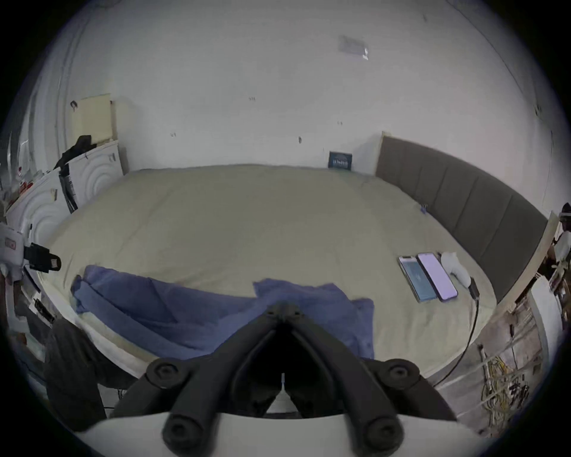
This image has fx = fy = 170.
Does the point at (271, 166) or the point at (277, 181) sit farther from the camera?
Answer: point at (271, 166)
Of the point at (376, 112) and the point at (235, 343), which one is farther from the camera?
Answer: point at (376, 112)
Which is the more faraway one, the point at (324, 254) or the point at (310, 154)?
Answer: point at (310, 154)
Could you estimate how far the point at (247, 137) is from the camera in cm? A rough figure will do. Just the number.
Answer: 105
